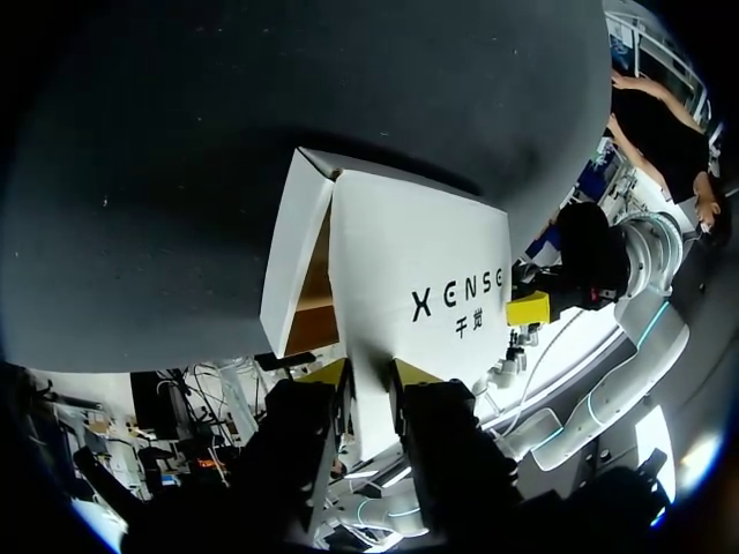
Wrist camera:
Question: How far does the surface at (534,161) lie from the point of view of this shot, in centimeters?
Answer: approx. 24.0 cm

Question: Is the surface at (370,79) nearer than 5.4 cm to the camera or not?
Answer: no

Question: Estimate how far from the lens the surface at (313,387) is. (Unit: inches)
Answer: approx. 2.9 in

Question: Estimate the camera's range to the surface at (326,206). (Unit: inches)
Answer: approx. 3.6 in

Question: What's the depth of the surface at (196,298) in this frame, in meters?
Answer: approx. 0.136 m

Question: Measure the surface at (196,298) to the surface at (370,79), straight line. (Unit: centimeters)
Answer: approx. 17.1 cm

